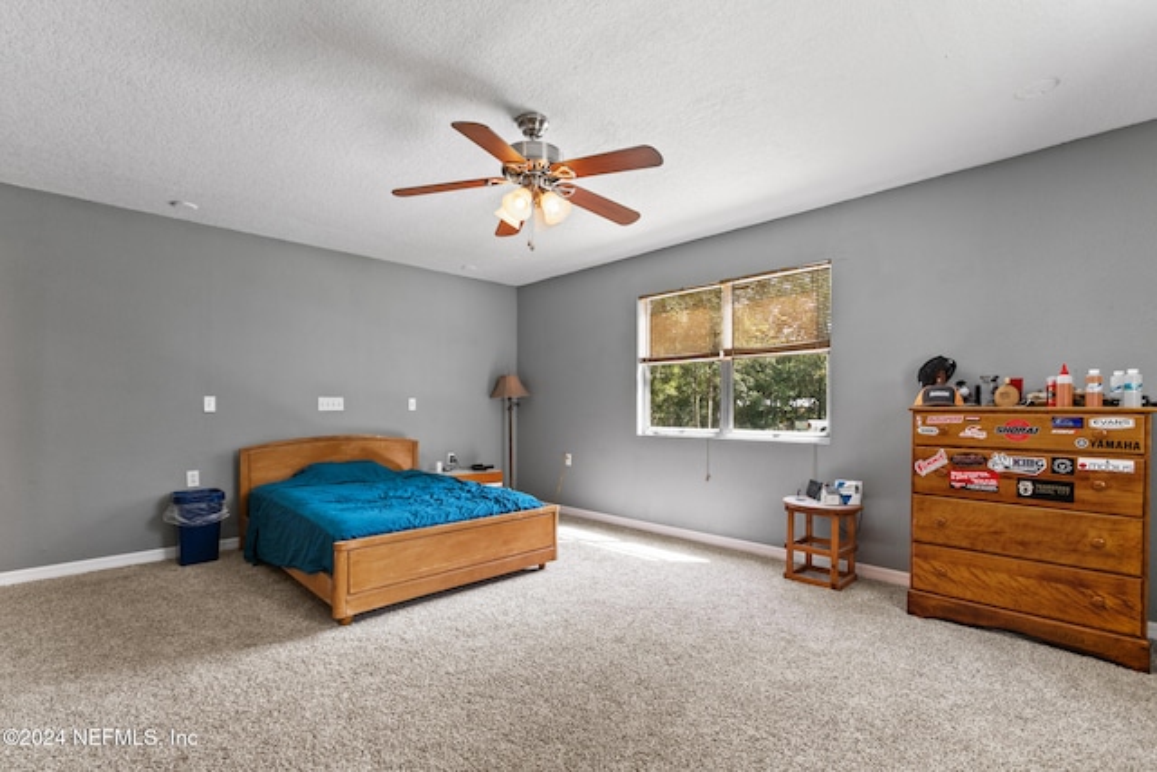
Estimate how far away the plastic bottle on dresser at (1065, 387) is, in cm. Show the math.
Opposite edges: (1064, 363), (1064, 407)
Actual span: about 21.4 cm
Span in the image = 407 - 363 = 44 px
Focal length: about 560 px
Depth = focal length * actual span / span in the image = 560 * 21.4 / 44 = 272.4 cm
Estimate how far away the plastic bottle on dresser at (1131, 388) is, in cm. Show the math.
Opposite edges: (1132, 368), (1132, 408)
Actual span: about 18.1 cm
Span in the image = 408 - 368 = 40 px
Depth = focal length * actual span / span in the image = 560 * 18.1 / 40 = 253.4 cm
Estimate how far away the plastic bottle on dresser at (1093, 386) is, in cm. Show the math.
Opposite edges: (1094, 368), (1094, 407)
Actual span: about 18.2 cm
Span in the image = 407 - 368 = 39 px
Depth = focal length * actual span / span in the image = 560 * 18.2 / 39 = 261.3 cm
